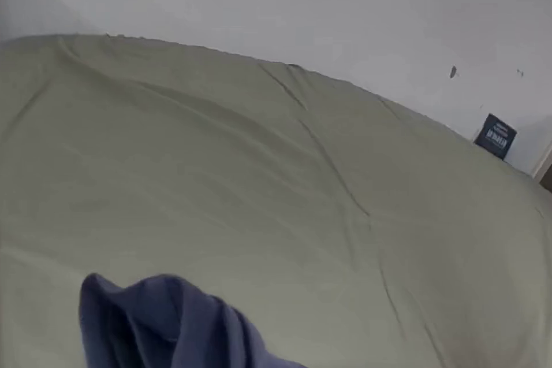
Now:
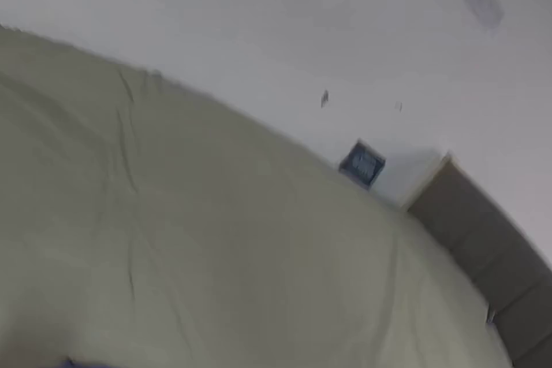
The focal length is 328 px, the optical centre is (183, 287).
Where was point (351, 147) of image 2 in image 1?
[484, 120]
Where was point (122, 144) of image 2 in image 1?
[327, 160]
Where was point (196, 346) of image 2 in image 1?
[446, 358]
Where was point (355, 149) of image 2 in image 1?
[488, 122]
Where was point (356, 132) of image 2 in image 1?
[486, 105]
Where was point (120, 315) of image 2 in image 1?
[397, 338]
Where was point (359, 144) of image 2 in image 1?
[490, 117]
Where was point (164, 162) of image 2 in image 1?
[367, 175]
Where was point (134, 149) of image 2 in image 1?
[339, 165]
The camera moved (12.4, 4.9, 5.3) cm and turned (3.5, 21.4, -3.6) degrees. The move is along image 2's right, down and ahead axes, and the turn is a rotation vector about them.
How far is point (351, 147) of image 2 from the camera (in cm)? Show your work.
In image 1: (484, 120)
Lens distortion: too large to triangulate
Estimated depth ≈ 108.4 cm
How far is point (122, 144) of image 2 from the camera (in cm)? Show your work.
In image 1: (327, 160)
Lens distortion: too large to triangulate
Estimated depth ≈ 39.5 cm
